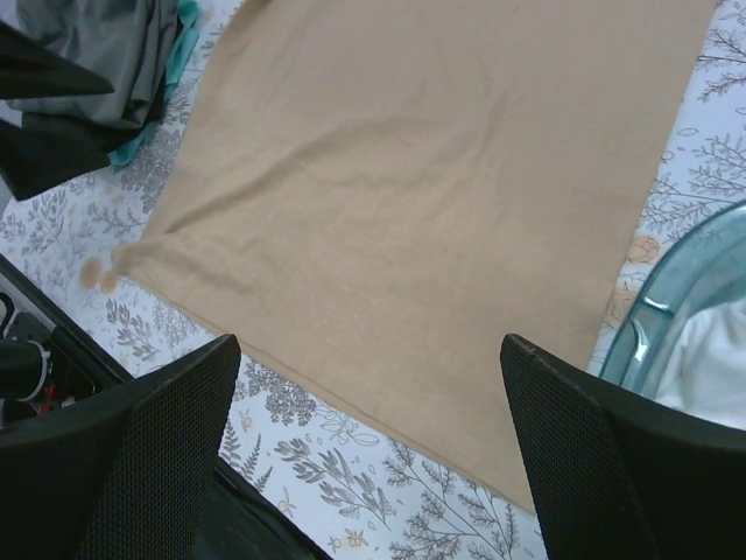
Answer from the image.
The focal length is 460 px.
- Work out how far left or right the tan cloth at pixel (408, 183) is from the claw.
1. 2.9 cm right
2. 2.9 cm left
- 1
- Estimate depth: the tan cloth.
1. 55.0 cm
2. 36.8 cm
- 2
